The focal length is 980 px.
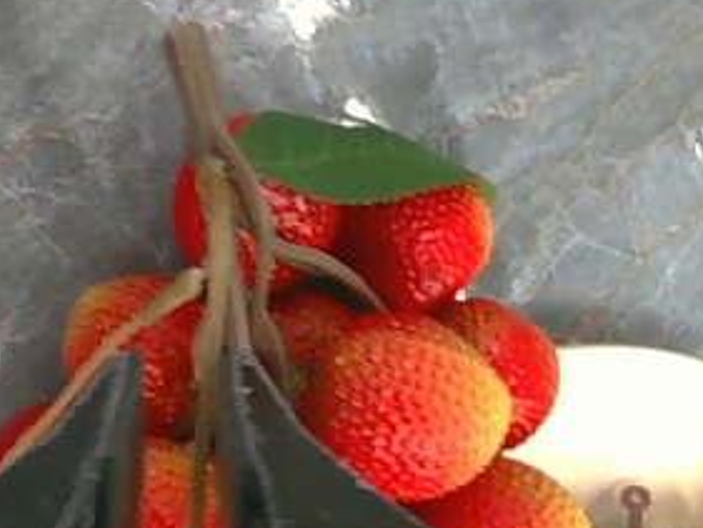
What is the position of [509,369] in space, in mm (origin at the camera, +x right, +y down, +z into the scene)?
(33, 22, 218)

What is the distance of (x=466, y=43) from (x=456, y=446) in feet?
0.337

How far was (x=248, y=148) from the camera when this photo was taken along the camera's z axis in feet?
0.639

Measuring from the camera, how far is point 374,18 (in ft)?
0.766

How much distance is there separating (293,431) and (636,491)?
209mm

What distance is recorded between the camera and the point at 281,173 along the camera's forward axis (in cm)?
19.4

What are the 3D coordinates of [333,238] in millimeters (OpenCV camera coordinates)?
(-4, -5, 216)

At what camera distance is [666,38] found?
0.864 ft

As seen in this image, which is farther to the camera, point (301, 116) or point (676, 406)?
point (676, 406)

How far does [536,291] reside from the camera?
0.897 feet

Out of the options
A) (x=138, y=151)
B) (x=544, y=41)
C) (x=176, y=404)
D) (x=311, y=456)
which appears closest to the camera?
(x=311, y=456)

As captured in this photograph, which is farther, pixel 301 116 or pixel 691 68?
pixel 691 68

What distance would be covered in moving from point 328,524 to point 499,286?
19.0 centimetres

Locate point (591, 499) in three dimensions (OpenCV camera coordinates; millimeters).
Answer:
(66, 66, 291)

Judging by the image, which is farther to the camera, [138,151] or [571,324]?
[571,324]

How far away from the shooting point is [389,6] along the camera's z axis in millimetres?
234

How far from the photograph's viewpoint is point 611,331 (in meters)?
0.286

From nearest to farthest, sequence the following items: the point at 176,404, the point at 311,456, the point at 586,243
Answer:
the point at 311,456 → the point at 176,404 → the point at 586,243

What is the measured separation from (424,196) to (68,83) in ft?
0.270

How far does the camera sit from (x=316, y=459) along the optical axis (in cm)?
10.2

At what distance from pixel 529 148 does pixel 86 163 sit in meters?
0.112

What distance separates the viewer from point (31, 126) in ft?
0.697

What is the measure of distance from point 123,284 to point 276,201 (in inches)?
1.66
